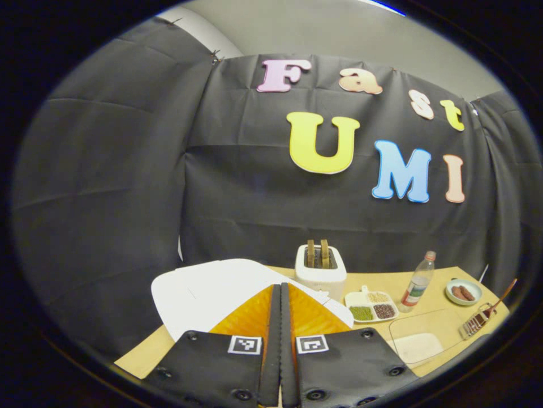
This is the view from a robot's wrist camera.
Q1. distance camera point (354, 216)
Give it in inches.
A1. Roughly 30.7in.

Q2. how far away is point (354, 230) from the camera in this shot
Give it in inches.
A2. The camera is 31.1in from point (354, 230).

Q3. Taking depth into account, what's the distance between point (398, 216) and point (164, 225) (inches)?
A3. Best guess: 47.3in.

